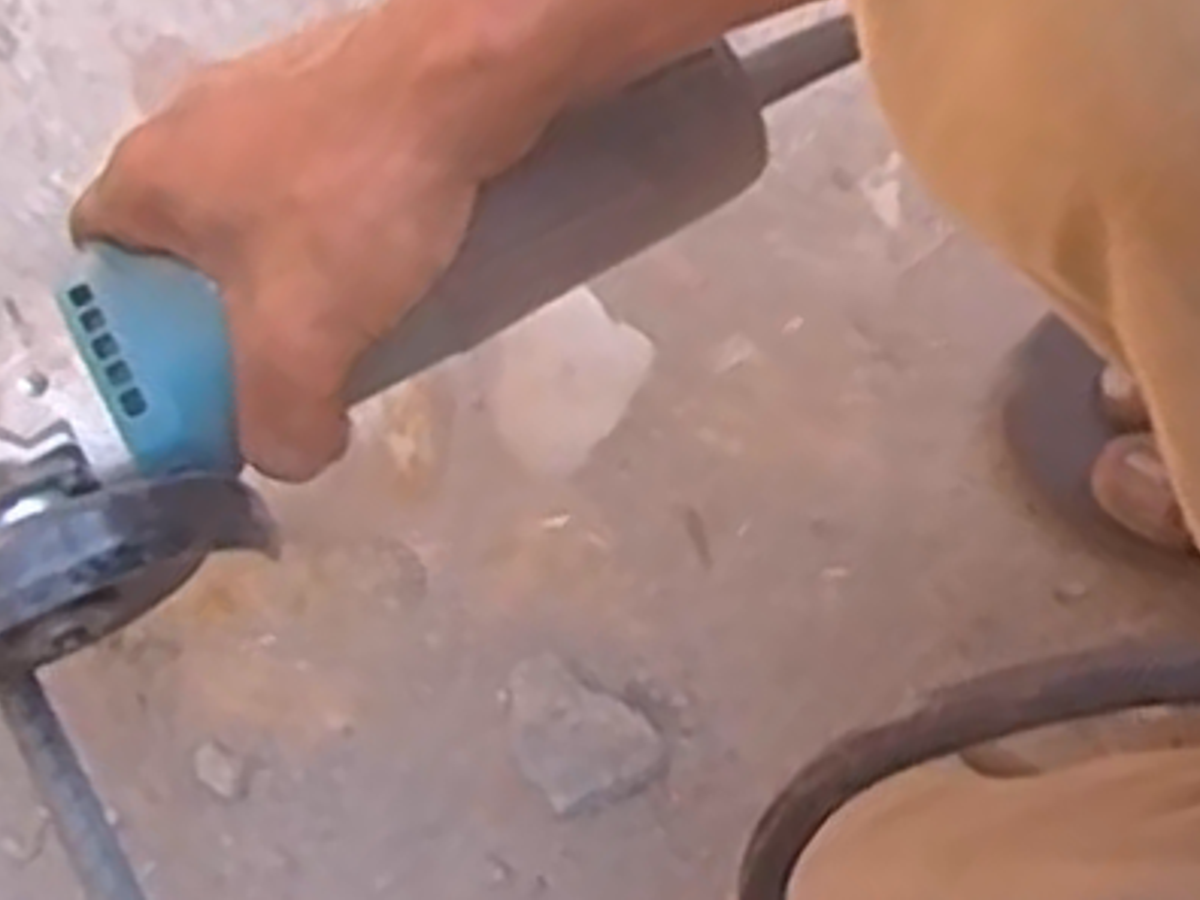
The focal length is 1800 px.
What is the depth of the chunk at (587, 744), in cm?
58.7
